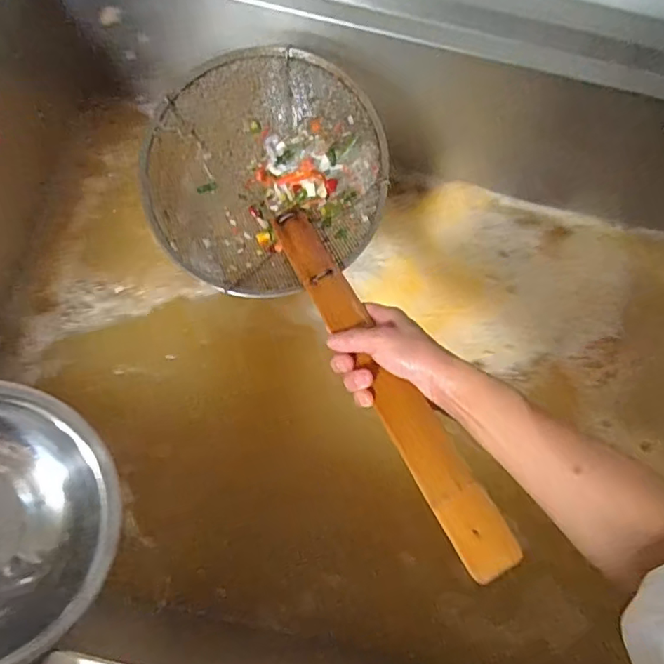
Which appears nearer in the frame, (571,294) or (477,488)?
(477,488)

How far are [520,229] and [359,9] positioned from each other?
346 mm

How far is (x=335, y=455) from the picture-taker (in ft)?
2.07

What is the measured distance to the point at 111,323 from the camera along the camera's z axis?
670mm

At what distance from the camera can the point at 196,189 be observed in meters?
0.58

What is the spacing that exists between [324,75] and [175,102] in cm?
15.5

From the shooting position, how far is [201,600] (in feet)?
1.86

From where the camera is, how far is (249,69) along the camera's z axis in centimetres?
56.1

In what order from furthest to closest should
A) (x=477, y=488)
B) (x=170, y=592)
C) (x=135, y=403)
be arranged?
(x=135, y=403)
(x=170, y=592)
(x=477, y=488)

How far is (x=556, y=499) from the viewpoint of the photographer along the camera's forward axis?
1.186ft

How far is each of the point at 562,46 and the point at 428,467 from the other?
0.46 metres

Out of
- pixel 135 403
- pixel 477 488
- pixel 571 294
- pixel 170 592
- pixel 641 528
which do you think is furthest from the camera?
pixel 571 294

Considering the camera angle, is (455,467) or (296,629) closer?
(455,467)

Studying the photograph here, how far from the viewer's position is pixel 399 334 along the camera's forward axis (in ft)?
1.42

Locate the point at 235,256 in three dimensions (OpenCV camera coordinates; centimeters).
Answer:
(-10.1, -7.9, 56.0)

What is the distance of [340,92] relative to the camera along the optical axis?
55.2 cm

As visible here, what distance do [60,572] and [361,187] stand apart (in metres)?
0.43

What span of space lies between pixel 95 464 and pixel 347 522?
12.06 inches

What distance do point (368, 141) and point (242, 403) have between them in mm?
333

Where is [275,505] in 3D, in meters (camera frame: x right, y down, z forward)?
(-0.065, 0.201, 0.621)

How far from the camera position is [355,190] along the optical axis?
0.56 m

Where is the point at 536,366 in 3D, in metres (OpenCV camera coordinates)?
(0.260, 0.043, 0.680)

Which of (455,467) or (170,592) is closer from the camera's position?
(455,467)
